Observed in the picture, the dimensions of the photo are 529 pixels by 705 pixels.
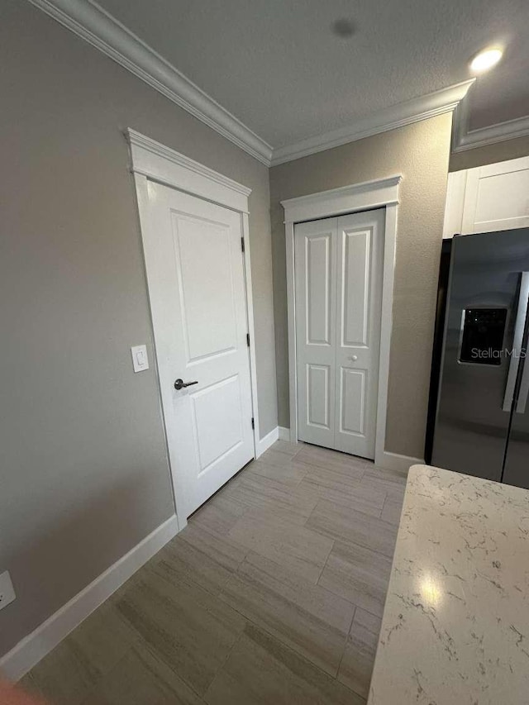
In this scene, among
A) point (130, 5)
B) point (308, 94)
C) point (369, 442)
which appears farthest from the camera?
point (369, 442)

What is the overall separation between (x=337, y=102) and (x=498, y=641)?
2.33 metres

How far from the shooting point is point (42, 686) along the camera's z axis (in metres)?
1.07

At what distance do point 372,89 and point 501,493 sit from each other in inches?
81.0

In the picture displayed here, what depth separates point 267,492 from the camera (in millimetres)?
2057

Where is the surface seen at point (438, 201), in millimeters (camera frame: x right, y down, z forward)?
(1109, -964, 1766)

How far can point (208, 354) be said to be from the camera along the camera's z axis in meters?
1.87

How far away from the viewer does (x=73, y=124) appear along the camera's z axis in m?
1.13

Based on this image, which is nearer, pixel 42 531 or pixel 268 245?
pixel 42 531

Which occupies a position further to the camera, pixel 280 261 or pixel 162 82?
pixel 280 261

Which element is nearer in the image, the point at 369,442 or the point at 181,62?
the point at 181,62

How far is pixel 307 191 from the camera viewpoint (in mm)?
2162

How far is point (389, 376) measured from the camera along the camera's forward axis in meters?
2.11

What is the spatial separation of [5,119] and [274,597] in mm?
2250

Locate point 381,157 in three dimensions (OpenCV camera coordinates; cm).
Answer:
(79, -133, 188)

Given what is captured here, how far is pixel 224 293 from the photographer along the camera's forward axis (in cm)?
194

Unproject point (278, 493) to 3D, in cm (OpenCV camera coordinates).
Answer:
(11, 104, 203)

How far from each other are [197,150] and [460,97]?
61.3 inches

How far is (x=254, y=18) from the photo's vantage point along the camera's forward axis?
3.81ft

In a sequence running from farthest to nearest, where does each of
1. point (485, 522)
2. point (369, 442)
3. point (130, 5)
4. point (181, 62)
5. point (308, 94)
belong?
1. point (369, 442)
2. point (308, 94)
3. point (181, 62)
4. point (130, 5)
5. point (485, 522)

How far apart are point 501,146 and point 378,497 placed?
9.04 ft

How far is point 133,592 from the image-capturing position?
1.39m

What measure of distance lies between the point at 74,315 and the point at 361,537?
1.93 metres
